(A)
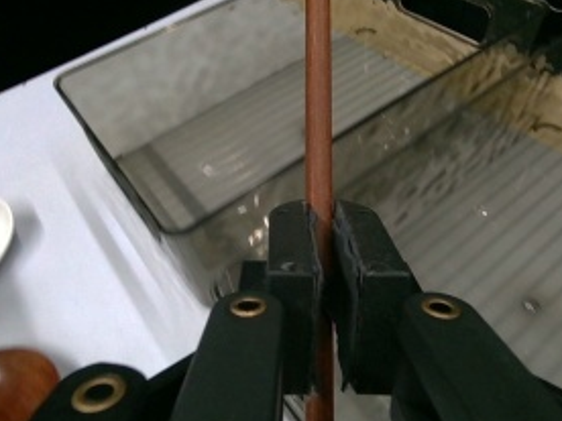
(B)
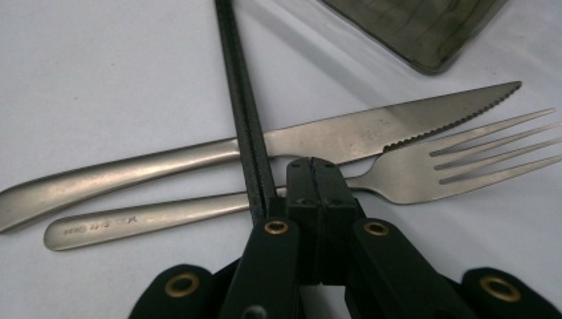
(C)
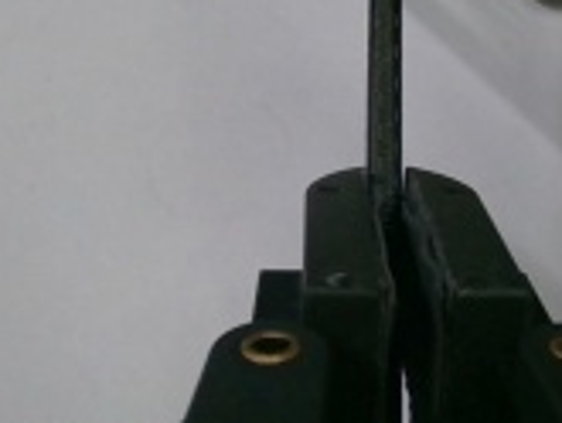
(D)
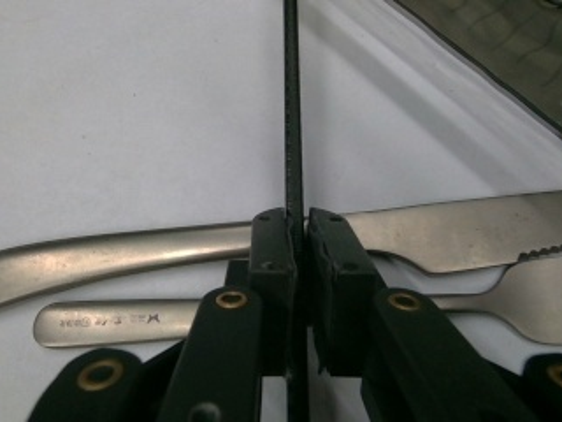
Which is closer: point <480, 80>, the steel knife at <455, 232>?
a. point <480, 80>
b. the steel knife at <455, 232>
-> b. the steel knife at <455, 232>
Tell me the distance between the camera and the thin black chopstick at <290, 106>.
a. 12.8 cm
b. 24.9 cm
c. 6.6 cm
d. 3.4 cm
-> a. 12.8 cm
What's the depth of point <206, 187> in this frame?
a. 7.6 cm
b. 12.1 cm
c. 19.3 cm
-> b. 12.1 cm
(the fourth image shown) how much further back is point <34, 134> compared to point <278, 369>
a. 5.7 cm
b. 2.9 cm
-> a. 5.7 cm
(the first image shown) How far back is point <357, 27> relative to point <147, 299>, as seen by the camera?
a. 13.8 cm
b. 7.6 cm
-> a. 13.8 cm
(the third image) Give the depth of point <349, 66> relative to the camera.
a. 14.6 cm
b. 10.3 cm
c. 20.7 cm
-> c. 20.7 cm
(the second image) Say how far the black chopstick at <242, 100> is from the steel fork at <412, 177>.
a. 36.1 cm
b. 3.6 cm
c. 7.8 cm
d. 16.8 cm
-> c. 7.8 cm
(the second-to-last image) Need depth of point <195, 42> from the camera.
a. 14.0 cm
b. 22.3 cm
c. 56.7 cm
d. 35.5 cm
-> b. 22.3 cm
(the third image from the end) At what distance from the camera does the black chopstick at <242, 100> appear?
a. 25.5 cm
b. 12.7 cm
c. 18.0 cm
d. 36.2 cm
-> b. 12.7 cm
